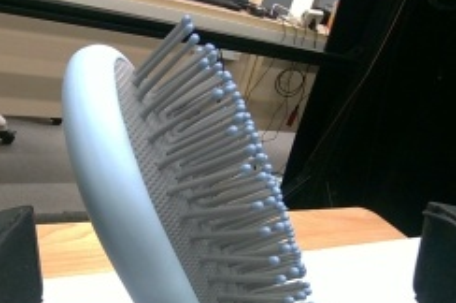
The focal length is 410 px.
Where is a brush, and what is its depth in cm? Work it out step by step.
Pixel: (178, 184)
Edge pixels: (112, 262), (278, 193)
Span in pixels = √((278 - 112)² + (262 - 193)²) = 180 px
Actual span ≈ 3.9 cm
Distance = focal length · actual span / span in pixels = 410 · 3.9 / 180 = 8.9 cm
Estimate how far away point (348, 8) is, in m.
1.205
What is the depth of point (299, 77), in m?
1.594
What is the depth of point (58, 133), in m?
1.936
